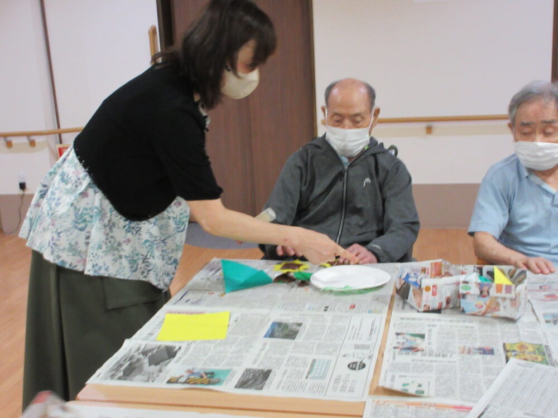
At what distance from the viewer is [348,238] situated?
2012 millimetres

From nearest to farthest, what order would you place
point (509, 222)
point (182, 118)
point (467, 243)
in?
point (182, 118)
point (509, 222)
point (467, 243)

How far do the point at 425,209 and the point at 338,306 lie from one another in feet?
10.2

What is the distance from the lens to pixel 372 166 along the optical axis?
6.74ft

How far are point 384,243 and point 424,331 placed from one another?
68 cm

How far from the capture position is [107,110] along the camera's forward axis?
1.39 m

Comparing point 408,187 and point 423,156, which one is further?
point 423,156

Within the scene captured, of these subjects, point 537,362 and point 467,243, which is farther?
point 467,243

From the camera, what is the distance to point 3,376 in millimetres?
2367

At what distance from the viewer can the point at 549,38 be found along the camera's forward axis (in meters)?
3.84

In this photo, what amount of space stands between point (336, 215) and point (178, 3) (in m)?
3.08

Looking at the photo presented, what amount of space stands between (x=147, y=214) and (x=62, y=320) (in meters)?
0.38

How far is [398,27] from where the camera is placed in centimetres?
404

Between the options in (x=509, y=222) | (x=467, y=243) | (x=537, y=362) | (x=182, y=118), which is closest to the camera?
(x=537, y=362)

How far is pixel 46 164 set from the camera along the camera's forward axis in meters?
4.70

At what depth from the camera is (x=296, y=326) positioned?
126cm

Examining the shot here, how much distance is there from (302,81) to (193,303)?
10.5ft

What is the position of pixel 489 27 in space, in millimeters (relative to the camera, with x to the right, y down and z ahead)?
(1481, -1280, 3932)

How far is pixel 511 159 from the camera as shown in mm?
1937

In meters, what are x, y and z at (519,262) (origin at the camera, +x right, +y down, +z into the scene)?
(0.71, 0.16, 1.65)

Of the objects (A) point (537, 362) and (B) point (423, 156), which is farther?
(B) point (423, 156)

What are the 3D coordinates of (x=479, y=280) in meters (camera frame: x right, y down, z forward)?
(0.47, 0.17, 1.32)

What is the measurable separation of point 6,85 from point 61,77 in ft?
1.46
